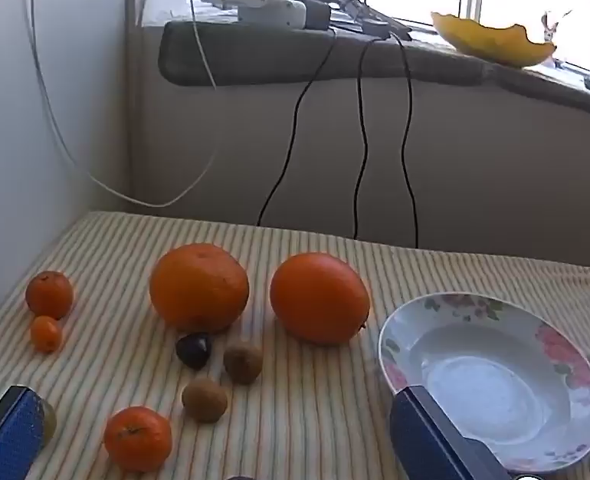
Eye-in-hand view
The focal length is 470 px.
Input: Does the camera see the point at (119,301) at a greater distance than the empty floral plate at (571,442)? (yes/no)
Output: Yes.
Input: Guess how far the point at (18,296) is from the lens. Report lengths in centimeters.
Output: Approximately 35.1 cm.
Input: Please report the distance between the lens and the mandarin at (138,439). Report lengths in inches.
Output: Approximately 8.9 in.
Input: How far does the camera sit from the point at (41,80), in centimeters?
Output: Approximately 36.2 cm.
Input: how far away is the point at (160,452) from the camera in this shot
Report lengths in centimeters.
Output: Approximately 23.1 cm.
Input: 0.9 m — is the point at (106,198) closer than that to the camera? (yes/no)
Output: Yes.
